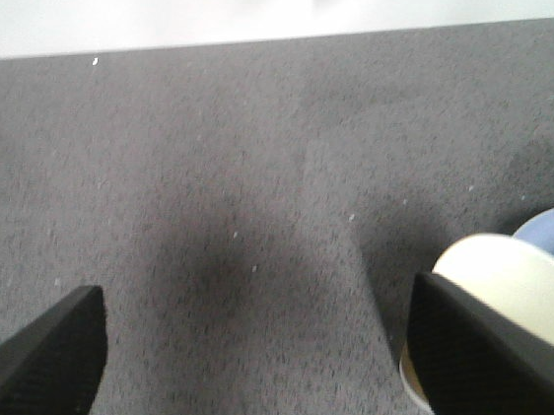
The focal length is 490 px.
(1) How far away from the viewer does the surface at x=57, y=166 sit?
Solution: 18.9 inches
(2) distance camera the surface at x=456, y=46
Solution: 23.4 inches
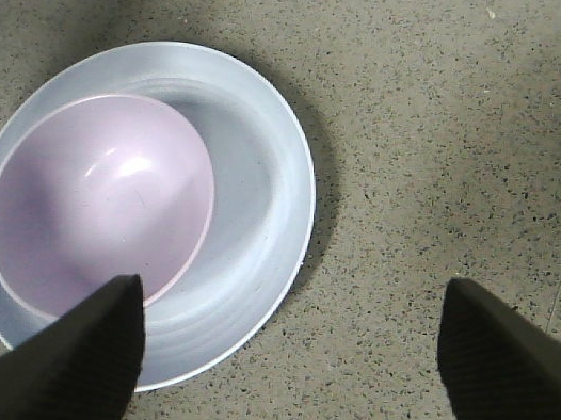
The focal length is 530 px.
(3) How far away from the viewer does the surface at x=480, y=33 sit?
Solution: 14.1 inches
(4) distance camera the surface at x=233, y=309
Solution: 12.6 inches
